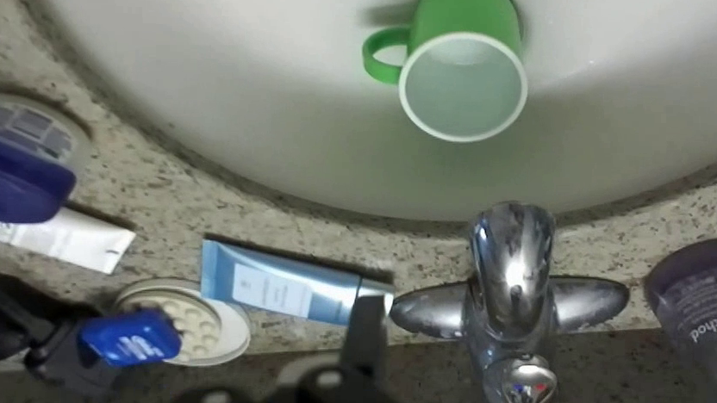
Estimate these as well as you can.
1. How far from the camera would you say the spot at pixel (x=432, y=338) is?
451 mm, roughly.
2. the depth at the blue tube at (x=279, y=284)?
Roughly 393 mm from the viewpoint.
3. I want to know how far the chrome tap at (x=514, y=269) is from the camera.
It's roughly 290 mm from the lens.
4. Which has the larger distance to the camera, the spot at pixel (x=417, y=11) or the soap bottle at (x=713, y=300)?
The more distant is the spot at pixel (x=417, y=11).
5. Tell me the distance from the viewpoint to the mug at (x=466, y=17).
I'd say 367 mm.
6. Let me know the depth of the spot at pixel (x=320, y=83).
Its depth is about 435 mm.
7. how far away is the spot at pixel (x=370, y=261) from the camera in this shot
Close to 398 mm.
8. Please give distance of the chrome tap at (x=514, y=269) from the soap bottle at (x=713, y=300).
My estimate is 144 mm.
